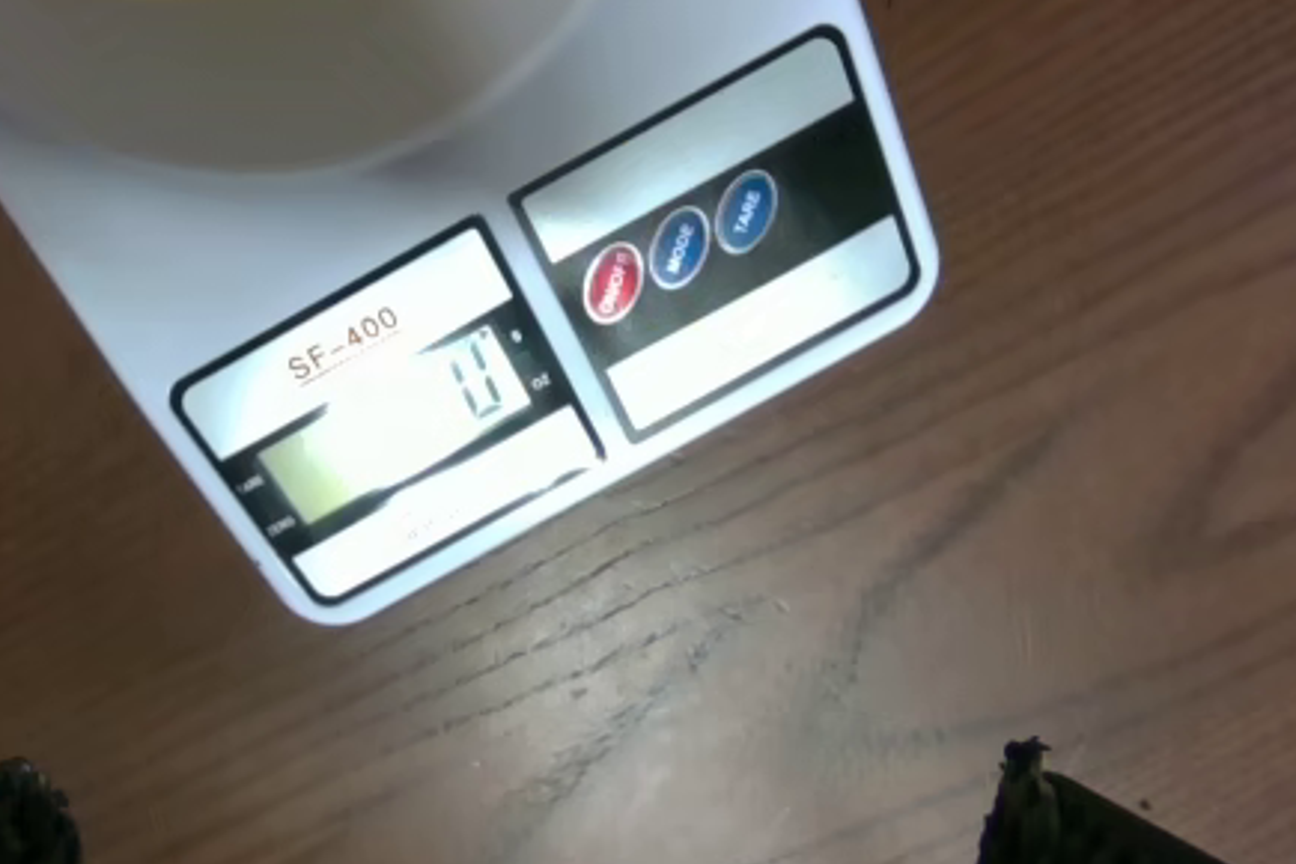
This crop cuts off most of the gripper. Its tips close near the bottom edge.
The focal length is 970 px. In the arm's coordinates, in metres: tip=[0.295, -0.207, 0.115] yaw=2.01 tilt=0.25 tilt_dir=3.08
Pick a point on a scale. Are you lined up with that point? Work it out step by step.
Scale: at (424, 335)
Where the gripper would land: (464, 528)
Error right in the image ≈ -0.008 m
Error up in the image ≈ 0.040 m
Image right, in the arm's axes = (cos(yaw), sin(yaw)) = (cos(2.01), sin(2.01)) = (-0.425, 0.905)
Image up, in the arm's axes = (-sin(yaw), cos(yaw)) = (-0.905, -0.425)
Move = error right × image right + error up × image up = -0.008 × (-0.425, 0.905) + 0.040 × (-0.905, -0.425) = (-0.033, -0.024) m
New position = tip + move = (0.295, -0.207) + (-0.033, -0.024) = (0.262, -0.231) m
Length of the move = √((-0.033)² + (-0.024)²) = 0.041 m
Lined up (within 0.02 m)? 0.041 ≥ 0.02, so no
